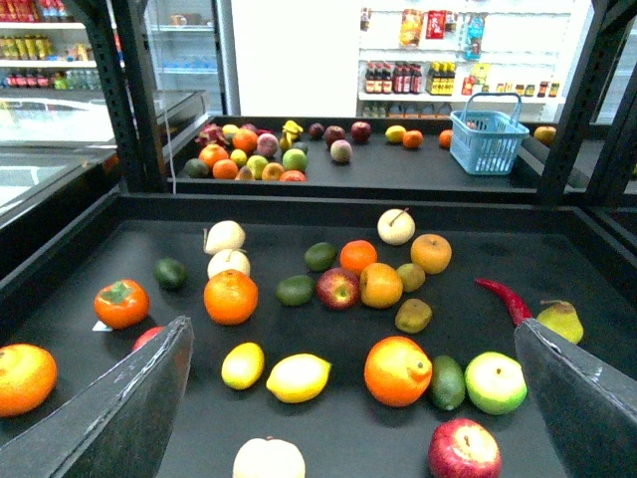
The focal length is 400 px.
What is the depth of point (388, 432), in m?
0.547
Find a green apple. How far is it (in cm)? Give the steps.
Position in the image: (496, 387)
Edges: (487, 351), (502, 413)
Size in pixels = sqrt((502 - 487)^2 + (413 - 351)^2) = 64 px
True size: about 9.0 cm
Depth = focal length * true size / size in pixels = 400 * 9.0 / 64 = 56.2 cm
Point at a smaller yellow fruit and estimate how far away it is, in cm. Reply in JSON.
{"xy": [394, 133], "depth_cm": 178.1}
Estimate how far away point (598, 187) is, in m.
1.048
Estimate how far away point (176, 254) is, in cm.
93.0
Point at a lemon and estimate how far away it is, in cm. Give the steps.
Position in the image: (297, 378)
Edges: (285, 403), (310, 354)
Size in pixels = sqrt((310 - 285)^2 + (403 - 354)^2) = 55 px
True size: about 7.8 cm
Depth = focal length * true size / size in pixels = 400 * 7.8 / 55 = 56.7 cm
